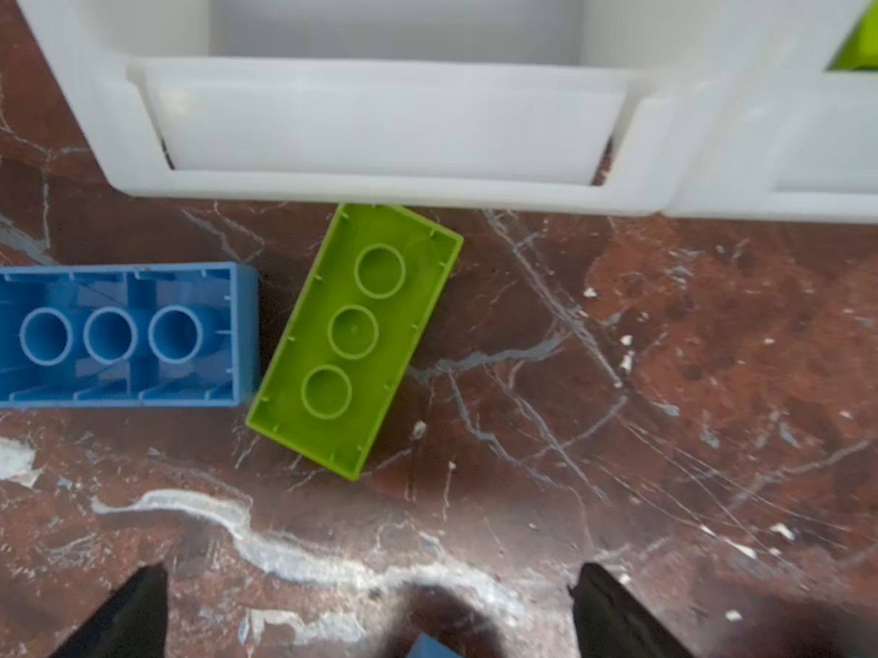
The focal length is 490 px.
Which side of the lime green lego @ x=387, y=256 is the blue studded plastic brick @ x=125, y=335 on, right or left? left
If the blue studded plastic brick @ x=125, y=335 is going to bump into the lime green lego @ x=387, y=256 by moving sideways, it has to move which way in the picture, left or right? right
